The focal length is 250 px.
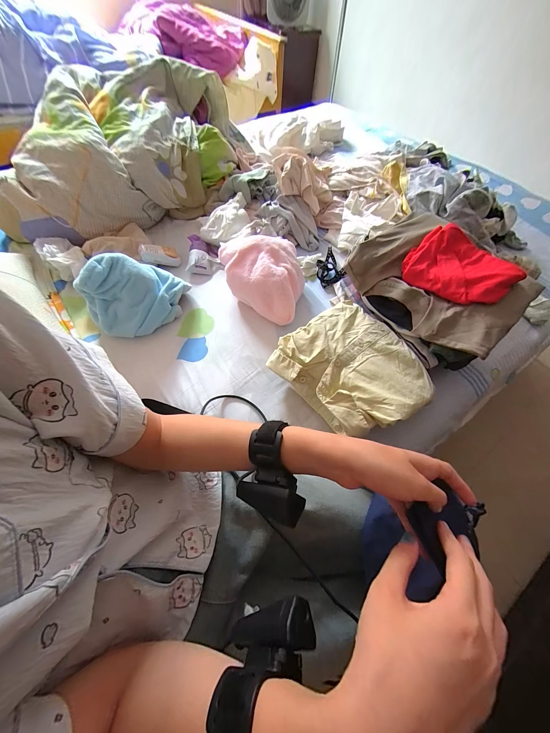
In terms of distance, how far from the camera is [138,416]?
0.261 metres

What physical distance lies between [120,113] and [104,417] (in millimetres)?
937

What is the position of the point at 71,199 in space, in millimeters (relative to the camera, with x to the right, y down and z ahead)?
(-509, -419, 627)

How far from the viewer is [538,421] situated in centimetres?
124.8

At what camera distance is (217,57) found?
4.583 ft

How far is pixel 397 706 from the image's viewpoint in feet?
0.432

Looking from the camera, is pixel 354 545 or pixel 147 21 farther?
pixel 147 21

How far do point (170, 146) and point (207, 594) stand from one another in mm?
998

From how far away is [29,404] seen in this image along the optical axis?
18.9 centimetres

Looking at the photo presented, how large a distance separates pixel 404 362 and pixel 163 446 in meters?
0.437

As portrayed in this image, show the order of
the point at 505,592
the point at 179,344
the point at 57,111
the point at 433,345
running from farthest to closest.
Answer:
the point at 505,592 > the point at 57,111 > the point at 179,344 > the point at 433,345

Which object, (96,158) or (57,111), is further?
(57,111)

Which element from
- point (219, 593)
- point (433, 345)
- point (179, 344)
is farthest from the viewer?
point (179, 344)

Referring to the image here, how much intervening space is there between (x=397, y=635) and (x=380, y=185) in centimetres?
101.0

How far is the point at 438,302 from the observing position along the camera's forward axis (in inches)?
18.48

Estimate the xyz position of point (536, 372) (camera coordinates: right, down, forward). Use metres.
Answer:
(1.301, 0.030, 1.244)

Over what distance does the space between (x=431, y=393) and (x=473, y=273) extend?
0.230 meters

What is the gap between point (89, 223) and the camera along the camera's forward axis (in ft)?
2.152

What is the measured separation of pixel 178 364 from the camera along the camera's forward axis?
1.798 feet

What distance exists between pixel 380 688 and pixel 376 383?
1.195 ft

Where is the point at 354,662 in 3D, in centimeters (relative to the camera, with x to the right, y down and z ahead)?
(4.8, 17.9, 15.2)

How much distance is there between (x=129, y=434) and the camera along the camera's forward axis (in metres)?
0.253

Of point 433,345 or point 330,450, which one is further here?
point 433,345
